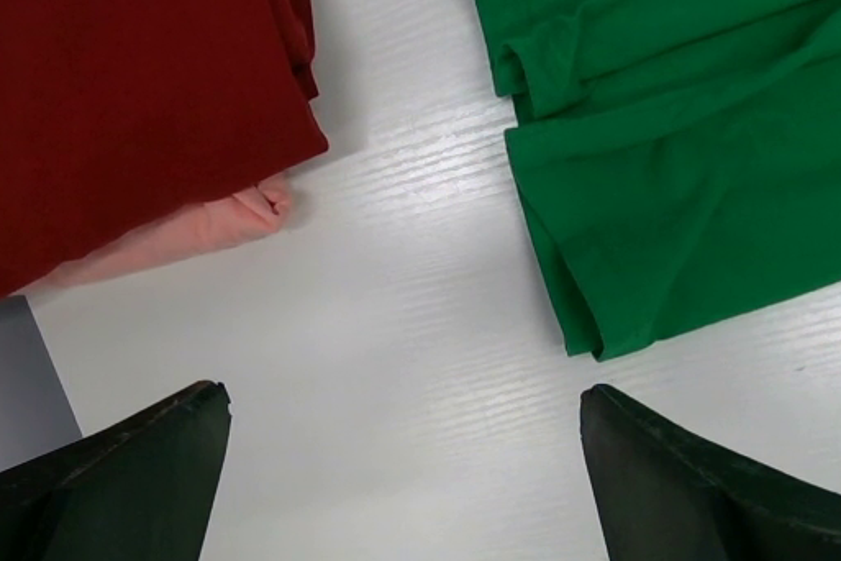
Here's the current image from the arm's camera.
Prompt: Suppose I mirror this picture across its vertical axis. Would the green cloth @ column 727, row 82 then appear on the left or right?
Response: left

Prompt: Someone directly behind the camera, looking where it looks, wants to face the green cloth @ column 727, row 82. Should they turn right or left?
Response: right

